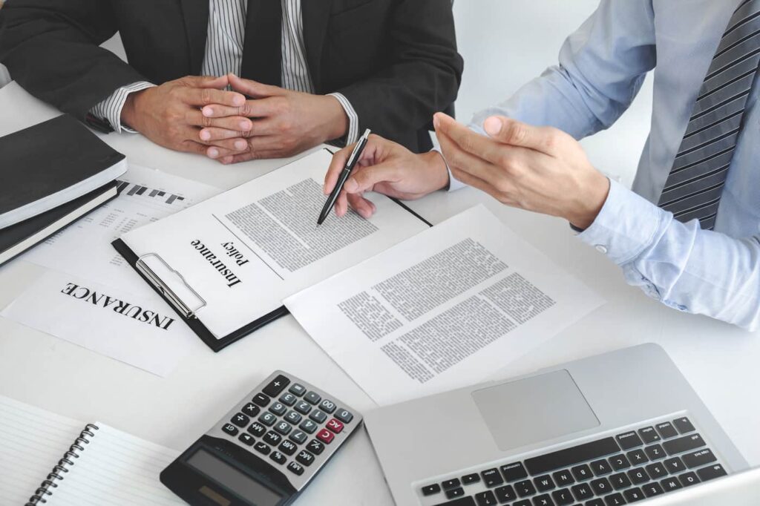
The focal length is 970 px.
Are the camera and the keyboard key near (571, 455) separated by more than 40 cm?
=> Yep
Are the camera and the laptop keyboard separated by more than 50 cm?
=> Yep
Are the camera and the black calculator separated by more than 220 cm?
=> Nope
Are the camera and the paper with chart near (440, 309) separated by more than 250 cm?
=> Nope
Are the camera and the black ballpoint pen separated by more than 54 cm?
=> Yep
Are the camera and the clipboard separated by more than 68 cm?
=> Yep
